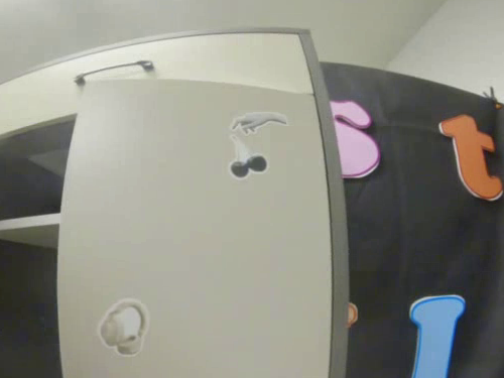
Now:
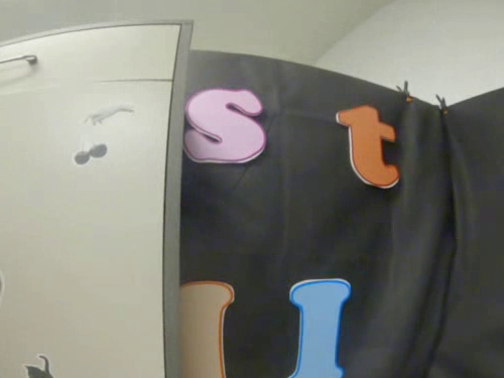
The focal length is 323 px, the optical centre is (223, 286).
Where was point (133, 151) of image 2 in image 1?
[291, 164]
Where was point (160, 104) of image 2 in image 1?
[308, 115]
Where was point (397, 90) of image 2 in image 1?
[485, 96]
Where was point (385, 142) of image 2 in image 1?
[486, 152]
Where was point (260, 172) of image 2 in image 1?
[377, 187]
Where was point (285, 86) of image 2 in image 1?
[386, 96]
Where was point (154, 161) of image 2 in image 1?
[315, 174]
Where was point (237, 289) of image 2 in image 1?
[360, 308]
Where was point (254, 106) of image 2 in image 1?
[362, 118]
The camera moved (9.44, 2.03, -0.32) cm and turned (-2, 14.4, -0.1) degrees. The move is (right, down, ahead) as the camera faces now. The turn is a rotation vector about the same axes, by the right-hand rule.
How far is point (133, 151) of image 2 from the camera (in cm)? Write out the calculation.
Match in image 1: (291, 164)
Lens distortion: too large to triangulate
Depth ≈ 32.4 cm
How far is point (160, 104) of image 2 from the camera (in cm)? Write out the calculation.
Match in image 1: (308, 115)
Lens distortion: too large to triangulate
Depth ≈ 32.5 cm
